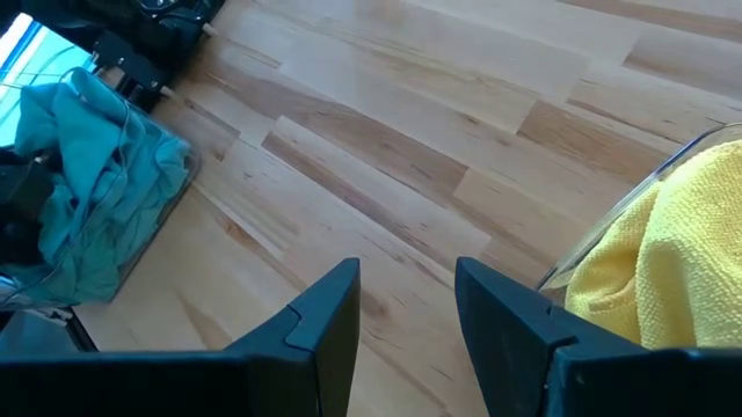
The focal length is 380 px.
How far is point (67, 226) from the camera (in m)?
0.384
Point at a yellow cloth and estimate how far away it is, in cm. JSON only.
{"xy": [655, 284], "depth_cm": 16.8}
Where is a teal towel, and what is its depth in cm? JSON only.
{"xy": [122, 178], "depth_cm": 40.2}
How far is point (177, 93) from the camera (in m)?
0.529
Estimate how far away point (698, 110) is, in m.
0.283
